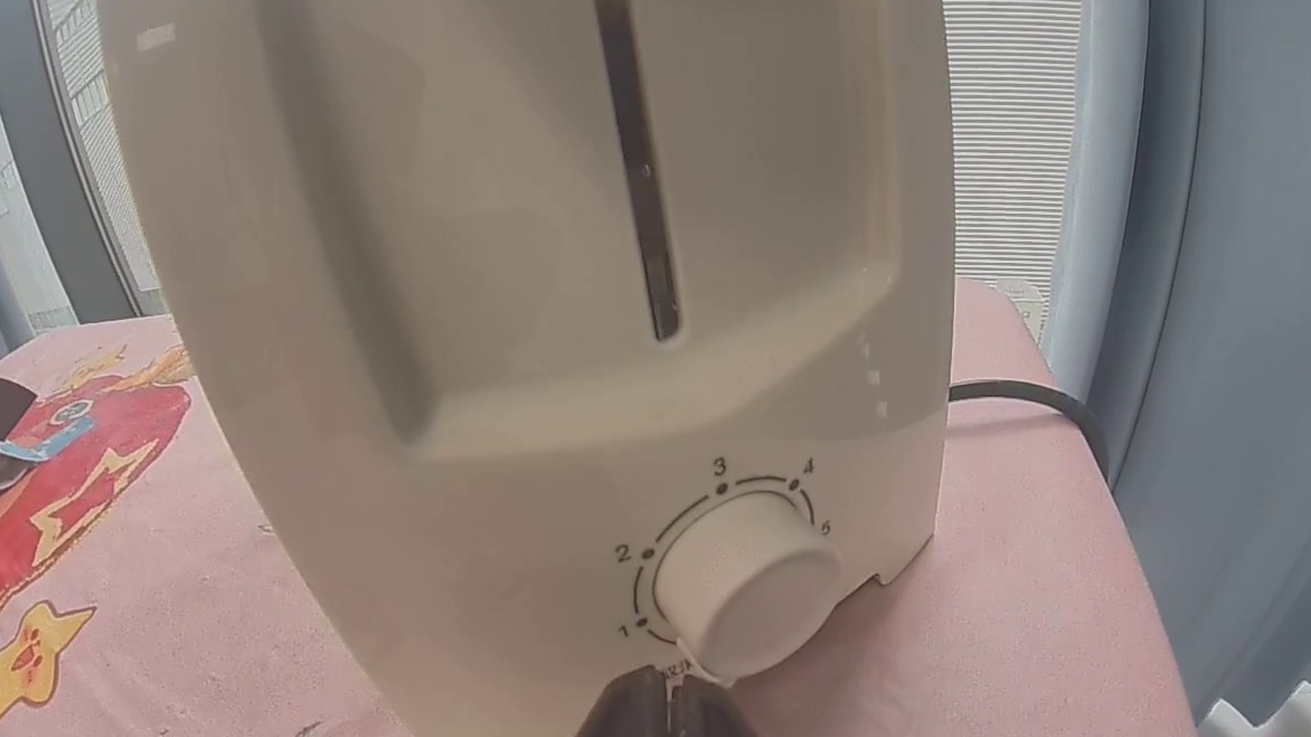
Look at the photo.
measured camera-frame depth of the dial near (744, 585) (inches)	3.2
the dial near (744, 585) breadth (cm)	2.8
